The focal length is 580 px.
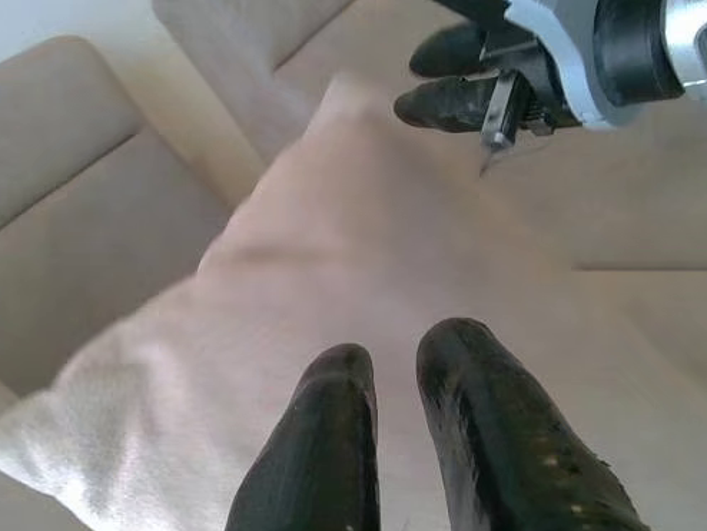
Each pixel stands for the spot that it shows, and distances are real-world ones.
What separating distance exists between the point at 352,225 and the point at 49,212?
0.825m

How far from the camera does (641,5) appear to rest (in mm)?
222

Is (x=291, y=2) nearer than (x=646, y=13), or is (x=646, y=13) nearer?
(x=646, y=13)

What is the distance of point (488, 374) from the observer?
0.075m

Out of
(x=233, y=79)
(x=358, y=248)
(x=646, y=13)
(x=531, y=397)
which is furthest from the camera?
(x=233, y=79)

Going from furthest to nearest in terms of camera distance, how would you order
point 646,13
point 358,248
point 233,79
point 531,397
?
1. point 233,79
2. point 358,248
3. point 646,13
4. point 531,397

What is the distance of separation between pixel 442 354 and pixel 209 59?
95.8cm

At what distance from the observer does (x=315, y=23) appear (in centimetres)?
99.2

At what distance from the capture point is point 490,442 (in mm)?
65

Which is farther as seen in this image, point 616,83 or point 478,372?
point 616,83

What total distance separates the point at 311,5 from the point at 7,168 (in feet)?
1.841

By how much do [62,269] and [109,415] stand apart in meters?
0.805

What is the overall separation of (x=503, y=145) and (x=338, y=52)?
2.663 ft

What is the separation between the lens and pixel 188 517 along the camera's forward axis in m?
0.220

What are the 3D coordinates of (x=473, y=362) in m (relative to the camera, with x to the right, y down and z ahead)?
(0.016, 0.013, 0.079)

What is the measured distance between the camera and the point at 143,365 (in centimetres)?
24.4

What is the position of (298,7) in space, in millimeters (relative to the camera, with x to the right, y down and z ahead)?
(-91, -421, 974)

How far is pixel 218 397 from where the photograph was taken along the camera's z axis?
0.783 feet

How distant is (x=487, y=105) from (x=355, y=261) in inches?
3.72

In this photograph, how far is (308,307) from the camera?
264 millimetres

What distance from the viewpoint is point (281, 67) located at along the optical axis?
936mm

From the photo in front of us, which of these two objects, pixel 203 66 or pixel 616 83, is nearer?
pixel 616 83

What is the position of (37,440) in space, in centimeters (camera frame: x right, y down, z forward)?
(-12.2, 6.8, 21.7)
